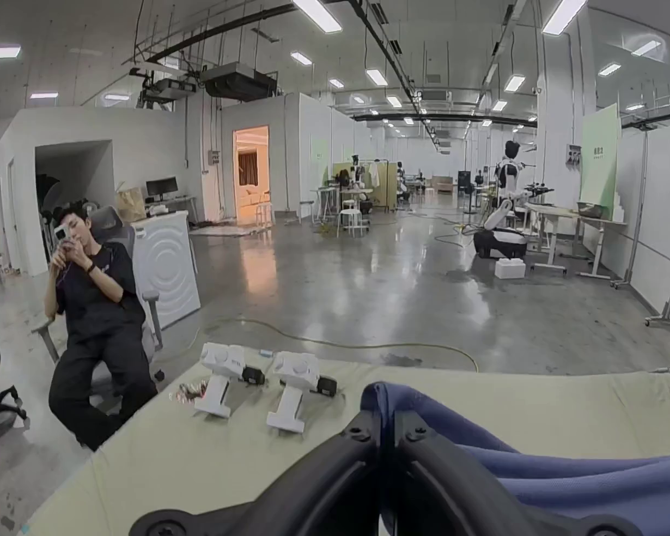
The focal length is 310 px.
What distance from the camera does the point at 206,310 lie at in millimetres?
2546

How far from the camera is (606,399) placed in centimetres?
58.2

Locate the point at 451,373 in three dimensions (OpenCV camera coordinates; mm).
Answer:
(340, 318, 840)

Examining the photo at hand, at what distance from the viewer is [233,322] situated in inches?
91.44

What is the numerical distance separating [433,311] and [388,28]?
21.430 ft

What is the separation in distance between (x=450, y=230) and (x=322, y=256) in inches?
99.47

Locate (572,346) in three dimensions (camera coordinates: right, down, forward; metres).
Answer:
(1.573, 0.525, 1.610)

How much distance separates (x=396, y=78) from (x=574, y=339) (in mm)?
7256

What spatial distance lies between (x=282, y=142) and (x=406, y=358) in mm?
6081

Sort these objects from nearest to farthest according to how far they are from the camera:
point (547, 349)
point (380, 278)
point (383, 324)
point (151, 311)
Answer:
1. point (151, 311)
2. point (547, 349)
3. point (383, 324)
4. point (380, 278)

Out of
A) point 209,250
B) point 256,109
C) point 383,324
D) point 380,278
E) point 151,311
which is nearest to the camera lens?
point 151,311

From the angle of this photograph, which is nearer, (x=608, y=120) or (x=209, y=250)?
(x=608, y=120)

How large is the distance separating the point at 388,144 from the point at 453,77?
2.511 meters

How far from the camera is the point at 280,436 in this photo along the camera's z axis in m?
0.659

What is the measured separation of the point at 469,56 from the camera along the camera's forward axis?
5.690m

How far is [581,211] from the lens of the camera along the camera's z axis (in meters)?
2.736

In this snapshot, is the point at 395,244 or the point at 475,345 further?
the point at 395,244

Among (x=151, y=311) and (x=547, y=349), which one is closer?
(x=151, y=311)

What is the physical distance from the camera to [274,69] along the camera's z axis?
6.200m

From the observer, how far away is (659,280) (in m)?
1.684

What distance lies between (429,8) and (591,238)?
17.406ft

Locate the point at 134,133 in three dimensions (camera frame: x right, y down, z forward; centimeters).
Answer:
(-436.9, -282.6, 543.1)

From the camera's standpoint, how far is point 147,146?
225.53 inches
